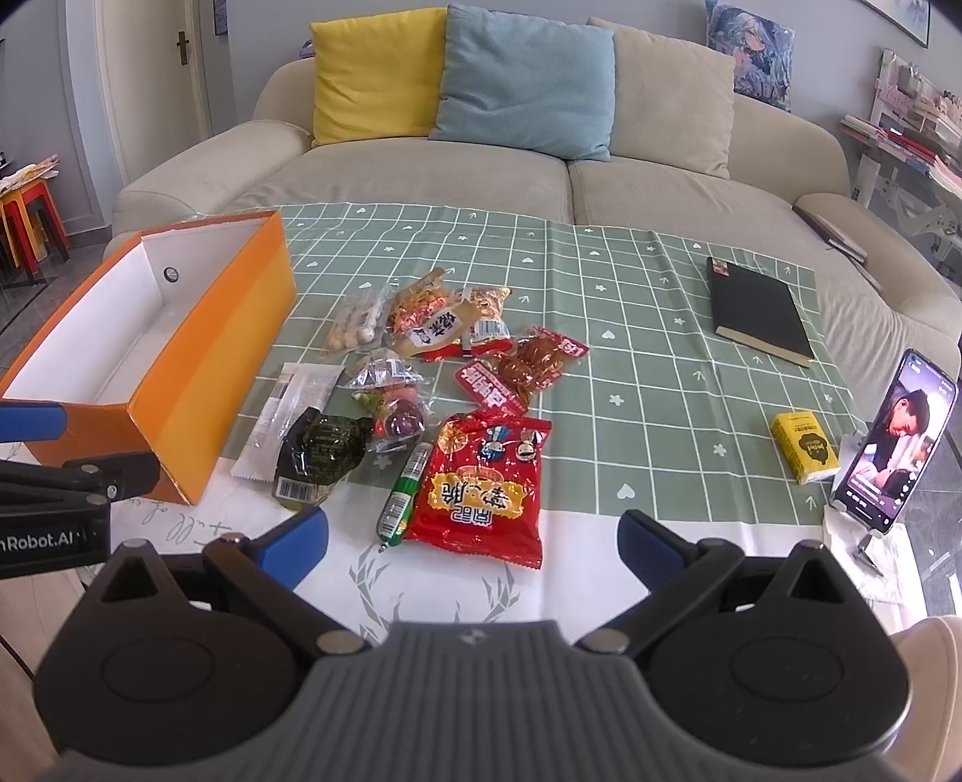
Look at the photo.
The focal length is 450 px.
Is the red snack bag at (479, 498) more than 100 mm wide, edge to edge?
nope
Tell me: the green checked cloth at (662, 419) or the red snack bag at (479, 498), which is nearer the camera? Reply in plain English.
Of the green checked cloth at (662, 419) and the red snack bag at (479, 498), nearest the camera position is the red snack bag.
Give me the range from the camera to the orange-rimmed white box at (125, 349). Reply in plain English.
The camera sees the orange-rimmed white box at (125, 349) at a depth of 430 mm.
